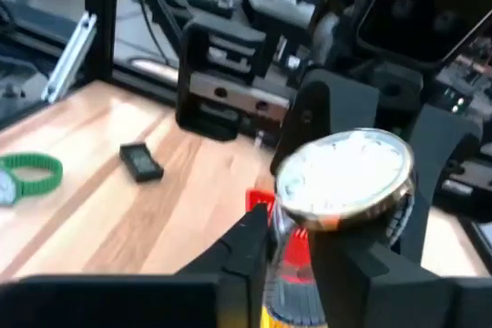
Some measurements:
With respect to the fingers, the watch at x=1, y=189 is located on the left.
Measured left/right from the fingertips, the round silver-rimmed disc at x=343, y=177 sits 14 millimeters to the right.
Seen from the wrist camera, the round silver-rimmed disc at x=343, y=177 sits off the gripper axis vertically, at 23 millimeters up.
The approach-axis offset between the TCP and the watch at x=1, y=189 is 158 millimeters.
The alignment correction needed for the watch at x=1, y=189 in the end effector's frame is 258 millimeters to the left and 65 millimeters down.
